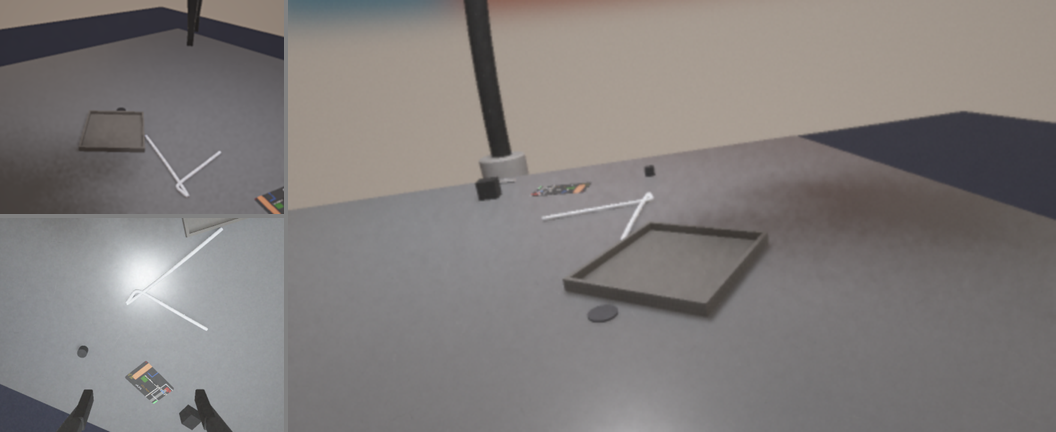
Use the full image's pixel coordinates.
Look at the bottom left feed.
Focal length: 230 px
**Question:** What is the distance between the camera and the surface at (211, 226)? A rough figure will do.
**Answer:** ~34 centimeters.

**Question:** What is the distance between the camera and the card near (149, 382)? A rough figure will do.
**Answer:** ~44 centimeters.

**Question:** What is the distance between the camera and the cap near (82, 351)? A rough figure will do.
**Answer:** ~40 centimeters.

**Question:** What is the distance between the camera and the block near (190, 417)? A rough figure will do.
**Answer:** ~44 centimeters.

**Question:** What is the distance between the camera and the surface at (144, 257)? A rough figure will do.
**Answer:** ~35 centimeters.

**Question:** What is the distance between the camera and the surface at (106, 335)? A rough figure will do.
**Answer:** ~40 centimeters.

